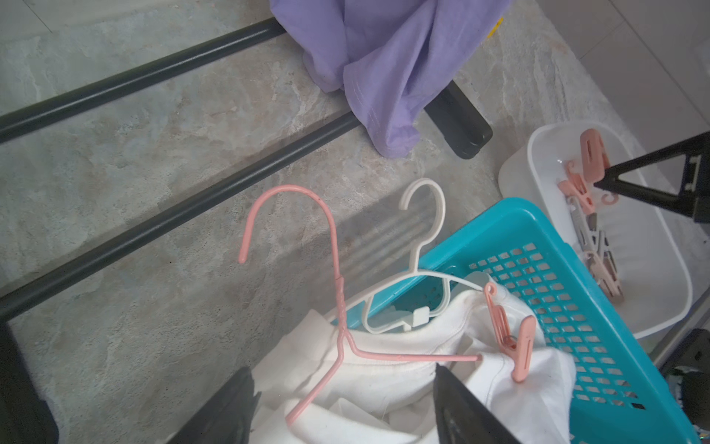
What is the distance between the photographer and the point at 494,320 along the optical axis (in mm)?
221

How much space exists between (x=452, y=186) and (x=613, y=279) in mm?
258

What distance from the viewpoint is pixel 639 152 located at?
0.429 meters

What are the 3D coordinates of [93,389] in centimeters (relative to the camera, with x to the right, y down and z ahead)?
(-22.6, 13.1, 22.2)

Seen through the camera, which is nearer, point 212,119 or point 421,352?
point 421,352

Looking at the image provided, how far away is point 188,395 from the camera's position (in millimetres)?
234

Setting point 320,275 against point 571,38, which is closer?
point 320,275

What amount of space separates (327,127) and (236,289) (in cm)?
19.7

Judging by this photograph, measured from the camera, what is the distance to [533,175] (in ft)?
0.953

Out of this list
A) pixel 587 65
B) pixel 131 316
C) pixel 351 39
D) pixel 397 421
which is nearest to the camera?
pixel 397 421

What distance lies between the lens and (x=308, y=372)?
0.483 feet

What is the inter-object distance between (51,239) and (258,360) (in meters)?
0.232

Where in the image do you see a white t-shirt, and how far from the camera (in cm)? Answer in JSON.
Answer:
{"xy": [403, 372], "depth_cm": 18.1}

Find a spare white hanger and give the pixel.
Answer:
(441,218)

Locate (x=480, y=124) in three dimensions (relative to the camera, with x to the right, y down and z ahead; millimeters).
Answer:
(176, -131, 320)

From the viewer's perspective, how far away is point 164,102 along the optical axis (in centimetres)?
29.2

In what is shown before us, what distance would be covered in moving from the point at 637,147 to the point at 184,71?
71.5 cm

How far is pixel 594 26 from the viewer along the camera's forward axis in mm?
464

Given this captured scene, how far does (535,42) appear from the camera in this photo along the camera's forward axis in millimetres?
437

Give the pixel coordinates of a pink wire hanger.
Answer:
(340, 302)
